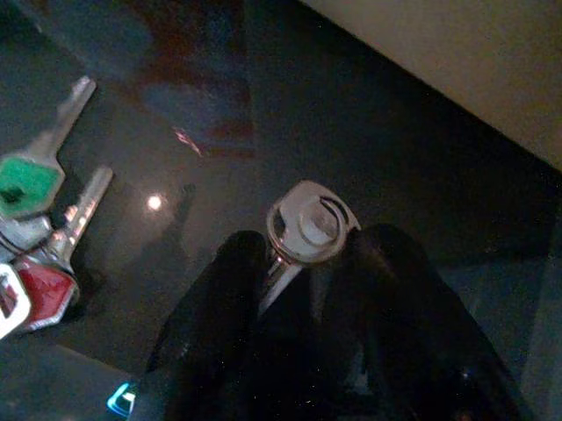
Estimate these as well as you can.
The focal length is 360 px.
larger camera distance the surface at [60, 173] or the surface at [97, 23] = The surface at [97, 23]
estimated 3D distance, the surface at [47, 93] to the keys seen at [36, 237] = 52 mm
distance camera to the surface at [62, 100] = 126 mm
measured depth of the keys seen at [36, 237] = 114 mm
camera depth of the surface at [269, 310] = 106 mm
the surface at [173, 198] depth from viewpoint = 121 mm
